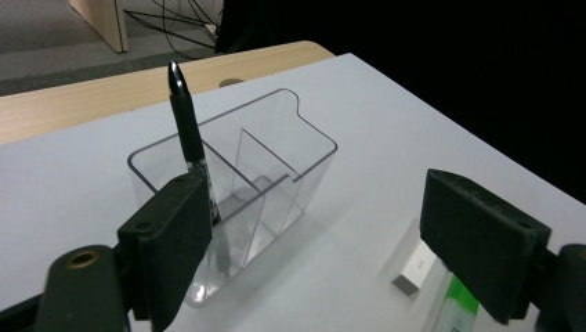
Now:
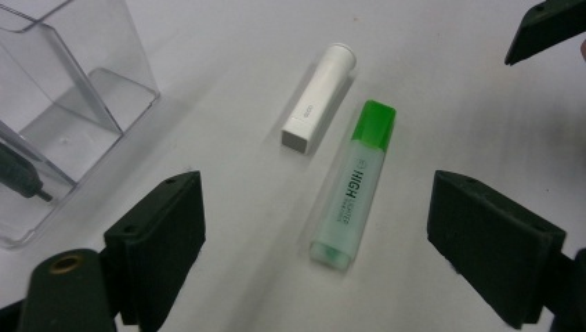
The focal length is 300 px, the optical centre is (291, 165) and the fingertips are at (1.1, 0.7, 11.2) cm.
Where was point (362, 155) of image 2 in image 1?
[460, 316]
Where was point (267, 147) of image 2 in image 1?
[380, 281]
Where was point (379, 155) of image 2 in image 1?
[472, 319]
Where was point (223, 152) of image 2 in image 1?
[346, 275]
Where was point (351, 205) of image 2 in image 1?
out of view
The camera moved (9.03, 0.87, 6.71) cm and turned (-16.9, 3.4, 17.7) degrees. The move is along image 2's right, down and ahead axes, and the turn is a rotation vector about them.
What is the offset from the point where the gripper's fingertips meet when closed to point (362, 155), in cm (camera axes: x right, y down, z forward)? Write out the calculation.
Match in image 1: (460, 316)
Lens distortion: small
With the camera's turn undone = (460, 316) rotated by (16.9, -3.4, -17.7) degrees = (448, 167)
Parallax in x = 448 - 362 = 86 px
Pixels from centre = 448 - 291 = 157 px
Depth = (focal length · move right - pixels from centre · move ahead) / parallax = (300 · 9.03 - 157 · 6.71) / 86 = (2709 - 1053.47) / 86 = 1655.53 / 86 = 19.3 cm
Right of the camera = (x - centre x) · depth / focal length = (362 - 291) · 19.3 / 300 = 4.6 cm
Down from the camera = (y - centre y) · depth / focal length = (155 - 165) · 19.3 / 300 = -0.6 cm
From the fingertips = (right, down, depth) - fingertips = (4.6, -0.6, 19.3) - (1.1, 0.7, 11.2) = (3.5, -1.3, 8.1) cm
Would the fingertips close on that exact spot? no
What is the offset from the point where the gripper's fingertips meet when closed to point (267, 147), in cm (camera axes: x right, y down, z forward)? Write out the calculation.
Match in image 1: (380, 281)
Lens distortion: small
With the camera's turn undone = (380, 281) rotated by (16.9, -3.4, -17.7) degrees = (373, 160)
Parallax in x = 373 - 267 = 106 px
Pixels from centre = 373 - 291 = 82 px
Depth = (focal length · move right - pixels from centre · move ahead) / parallax = (300 · 9.03 - 82 · 6.71) / 106 = (2709 - 550.22) / 106 = 2158.78 / 106 = 20.4 cm
Right of the camera = (x - centre x) · depth / focal length = (267 - 291) · 20.4 / 300 = -1.6 cm
Down from the camera = (y - centre y) · depth / focal length = (147 - 165) · 20.4 / 300 = -1.2 cm
From the fingertips = (right, down, depth) - fingertips = (-1.6, -1.2, 20.4) - (1.1, 0.7, 11.2) = (-2.7, -1.9, 9.2) cm
Would the fingertips close on that exact spot? no
